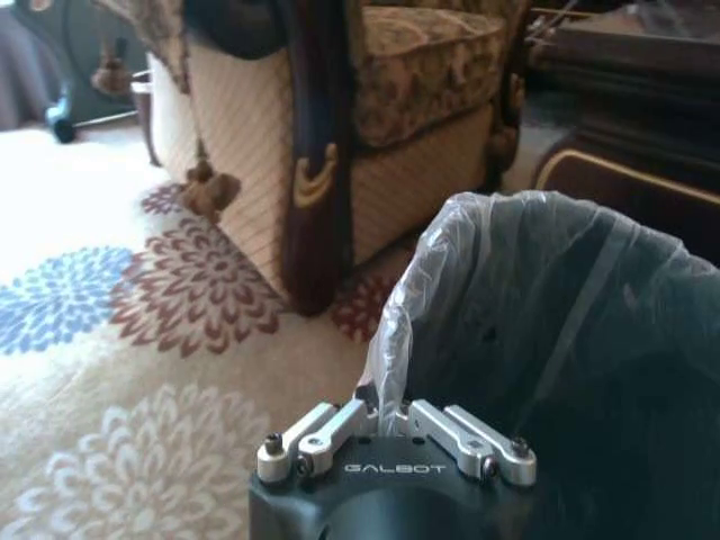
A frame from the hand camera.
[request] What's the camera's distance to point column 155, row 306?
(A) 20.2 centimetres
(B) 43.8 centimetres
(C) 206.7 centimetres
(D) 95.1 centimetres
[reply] D
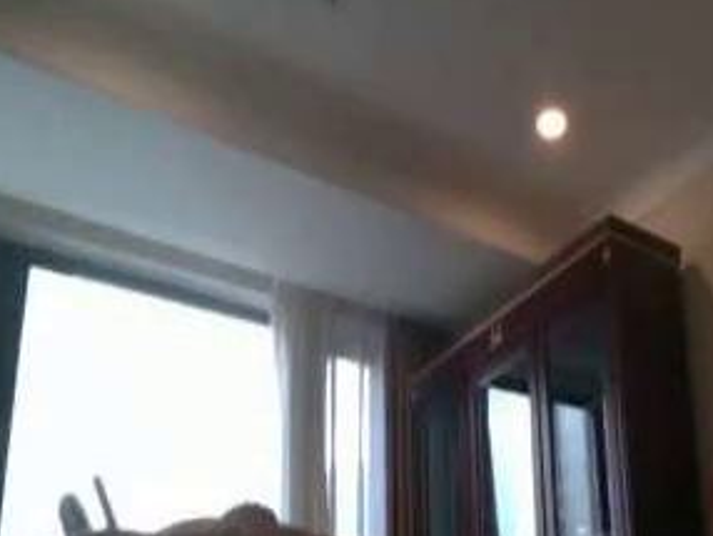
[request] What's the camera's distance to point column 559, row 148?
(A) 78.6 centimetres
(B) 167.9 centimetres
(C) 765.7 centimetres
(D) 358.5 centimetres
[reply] D
